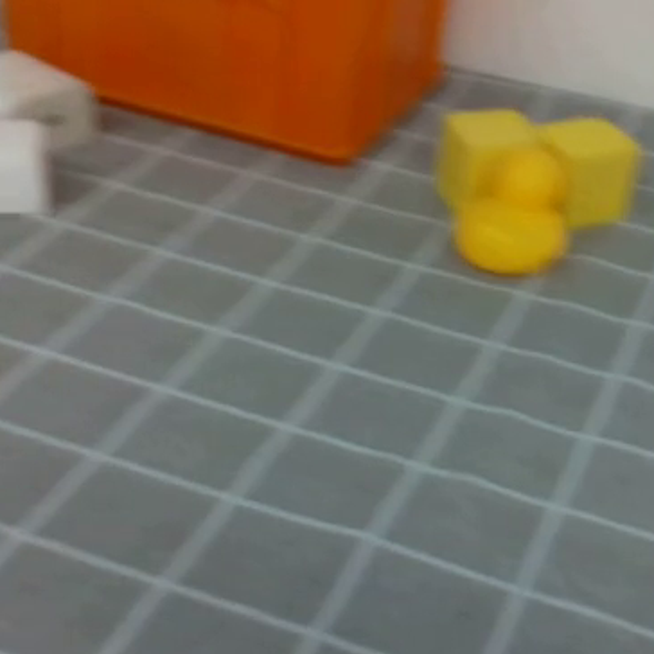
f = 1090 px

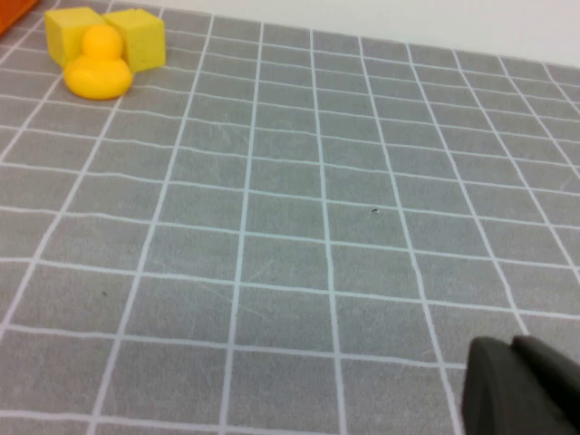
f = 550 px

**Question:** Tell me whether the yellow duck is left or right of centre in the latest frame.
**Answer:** left

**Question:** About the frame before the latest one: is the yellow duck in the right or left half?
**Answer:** right

